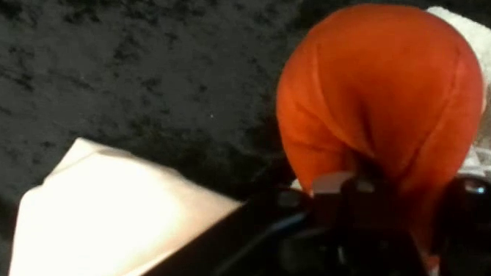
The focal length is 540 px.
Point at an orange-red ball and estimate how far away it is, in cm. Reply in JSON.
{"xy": [381, 80], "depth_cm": 14.4}
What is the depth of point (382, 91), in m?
0.143
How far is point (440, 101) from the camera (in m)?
0.139
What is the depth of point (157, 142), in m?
0.240
